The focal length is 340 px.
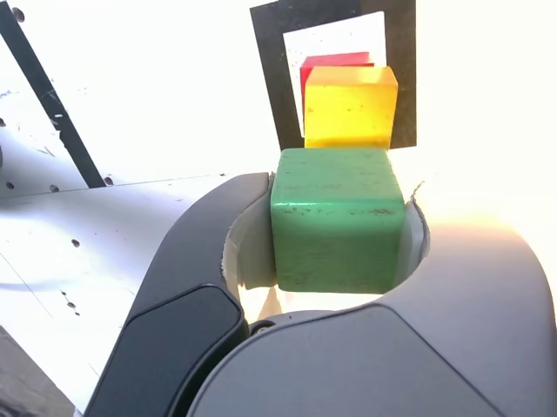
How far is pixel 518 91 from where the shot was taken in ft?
0.681

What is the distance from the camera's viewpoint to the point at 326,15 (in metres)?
0.205

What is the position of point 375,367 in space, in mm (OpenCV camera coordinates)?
(16, 25, 53)

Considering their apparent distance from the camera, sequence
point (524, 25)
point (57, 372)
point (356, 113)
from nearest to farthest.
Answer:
point (356, 113) < point (524, 25) < point (57, 372)

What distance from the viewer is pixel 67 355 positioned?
19.90 inches

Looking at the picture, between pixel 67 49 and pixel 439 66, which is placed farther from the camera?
pixel 67 49

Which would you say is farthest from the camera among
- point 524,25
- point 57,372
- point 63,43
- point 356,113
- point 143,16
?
point 57,372

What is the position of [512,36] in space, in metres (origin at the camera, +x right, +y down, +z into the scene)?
(0.135, -0.099, 0.193)

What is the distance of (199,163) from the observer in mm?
279

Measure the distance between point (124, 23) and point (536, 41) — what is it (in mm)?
256

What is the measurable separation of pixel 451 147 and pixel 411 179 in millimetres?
35

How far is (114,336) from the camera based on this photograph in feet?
1.478

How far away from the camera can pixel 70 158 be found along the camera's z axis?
301mm

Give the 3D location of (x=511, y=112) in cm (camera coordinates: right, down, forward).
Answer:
(15.0, -6.2, 21.4)

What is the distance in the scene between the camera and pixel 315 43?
21.5cm

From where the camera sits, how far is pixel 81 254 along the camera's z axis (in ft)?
1.217

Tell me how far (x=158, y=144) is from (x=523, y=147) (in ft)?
0.874

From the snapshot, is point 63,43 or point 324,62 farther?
point 63,43

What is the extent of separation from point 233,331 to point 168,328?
1.3 centimetres

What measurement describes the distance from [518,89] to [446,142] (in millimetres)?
49

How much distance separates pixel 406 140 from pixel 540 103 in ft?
0.261

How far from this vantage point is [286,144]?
256mm
